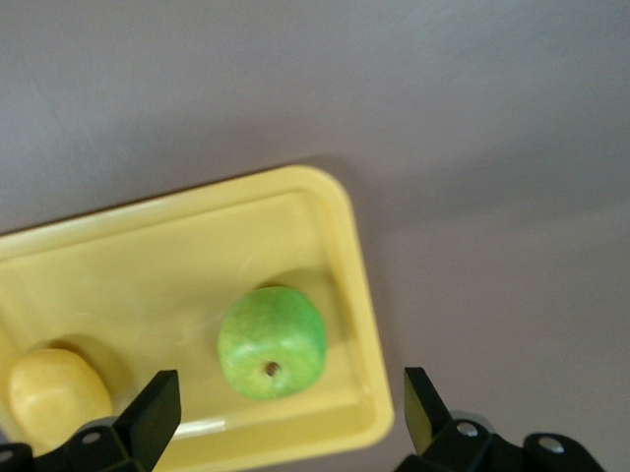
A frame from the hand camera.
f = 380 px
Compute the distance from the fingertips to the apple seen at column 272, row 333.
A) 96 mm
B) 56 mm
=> A
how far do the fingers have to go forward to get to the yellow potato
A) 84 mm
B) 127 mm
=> B
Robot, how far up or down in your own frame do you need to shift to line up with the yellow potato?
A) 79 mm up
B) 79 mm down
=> B
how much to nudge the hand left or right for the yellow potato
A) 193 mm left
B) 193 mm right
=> A
